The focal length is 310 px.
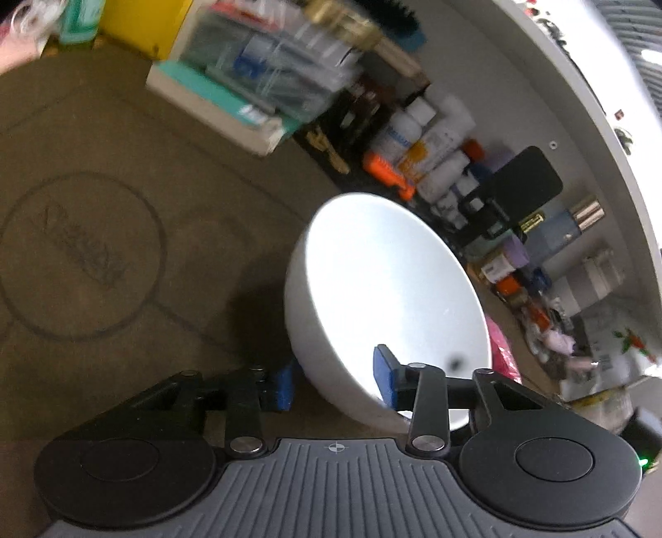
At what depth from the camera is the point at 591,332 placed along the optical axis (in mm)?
418

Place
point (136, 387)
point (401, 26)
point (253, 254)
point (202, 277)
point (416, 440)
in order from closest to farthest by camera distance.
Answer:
point (416, 440) → point (136, 387) → point (202, 277) → point (253, 254) → point (401, 26)

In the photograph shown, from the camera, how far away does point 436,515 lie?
0.128 feet

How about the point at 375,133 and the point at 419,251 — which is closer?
the point at 419,251

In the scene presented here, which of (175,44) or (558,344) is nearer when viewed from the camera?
(175,44)

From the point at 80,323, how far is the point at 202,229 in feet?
0.305

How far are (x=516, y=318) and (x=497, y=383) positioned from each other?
382 mm

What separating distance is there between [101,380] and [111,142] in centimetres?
15.8

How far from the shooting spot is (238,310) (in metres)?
0.163

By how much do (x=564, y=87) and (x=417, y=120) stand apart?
0.591 feet

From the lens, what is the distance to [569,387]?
0.399m

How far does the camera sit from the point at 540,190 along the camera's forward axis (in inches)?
10.71

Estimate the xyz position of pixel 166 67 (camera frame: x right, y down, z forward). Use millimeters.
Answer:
(-156, -193, 200)

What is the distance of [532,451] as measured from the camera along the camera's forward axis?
50mm

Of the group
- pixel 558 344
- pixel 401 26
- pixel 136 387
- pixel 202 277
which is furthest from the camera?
pixel 558 344

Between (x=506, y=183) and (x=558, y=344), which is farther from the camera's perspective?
(x=558, y=344)

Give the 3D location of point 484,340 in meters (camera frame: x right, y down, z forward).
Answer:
(0.084, 0.035, 0.160)

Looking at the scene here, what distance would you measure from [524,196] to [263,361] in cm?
30.4

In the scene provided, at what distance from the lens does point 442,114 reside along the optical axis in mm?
314

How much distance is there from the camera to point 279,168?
24.5cm

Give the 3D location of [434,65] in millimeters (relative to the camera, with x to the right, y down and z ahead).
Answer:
(127, -278, 318)

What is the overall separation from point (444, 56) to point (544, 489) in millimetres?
435

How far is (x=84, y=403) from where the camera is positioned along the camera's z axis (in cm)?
9.1
